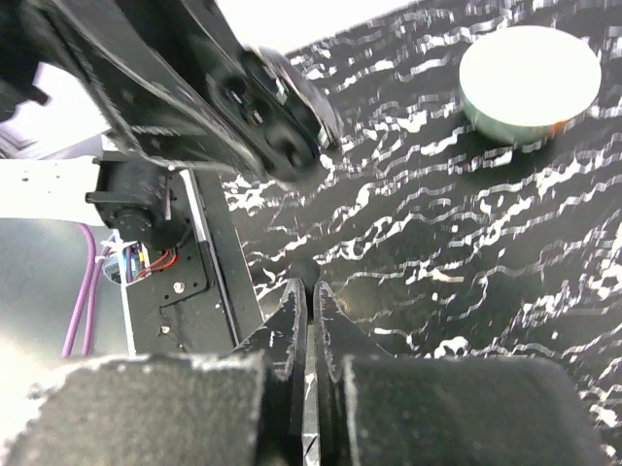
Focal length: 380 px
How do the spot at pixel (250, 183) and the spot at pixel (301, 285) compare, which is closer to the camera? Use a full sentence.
Between the spot at pixel (250, 183) and the spot at pixel (301, 285), the one more in the foreground is the spot at pixel (301, 285).
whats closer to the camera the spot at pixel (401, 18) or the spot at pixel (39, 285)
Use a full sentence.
Measured from the camera, the closer of the spot at pixel (401, 18) and the spot at pixel (39, 285) is the spot at pixel (39, 285).
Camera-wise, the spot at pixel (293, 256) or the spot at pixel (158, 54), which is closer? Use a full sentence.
The nearer to the camera, of the spot at pixel (293, 256) and the spot at pixel (158, 54), is the spot at pixel (158, 54).
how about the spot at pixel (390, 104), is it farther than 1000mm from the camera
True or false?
False
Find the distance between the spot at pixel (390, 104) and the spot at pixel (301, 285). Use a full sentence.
The straight-line distance between the spot at pixel (390, 104) and the spot at pixel (301, 285) is 491mm.
